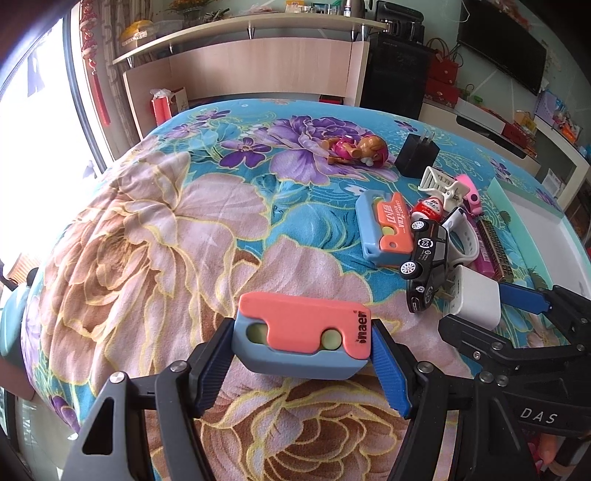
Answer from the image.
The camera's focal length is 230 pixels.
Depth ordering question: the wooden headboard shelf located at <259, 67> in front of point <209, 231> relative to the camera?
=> no
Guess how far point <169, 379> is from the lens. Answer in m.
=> It's 0.063 metres away.
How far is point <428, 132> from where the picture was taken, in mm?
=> It's roughly 342 millimetres from the lens.
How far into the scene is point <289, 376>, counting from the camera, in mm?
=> Estimated at 107 millimetres.
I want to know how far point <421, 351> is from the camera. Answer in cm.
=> Depth: 12.5 centimetres.
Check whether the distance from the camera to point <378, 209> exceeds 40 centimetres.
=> no
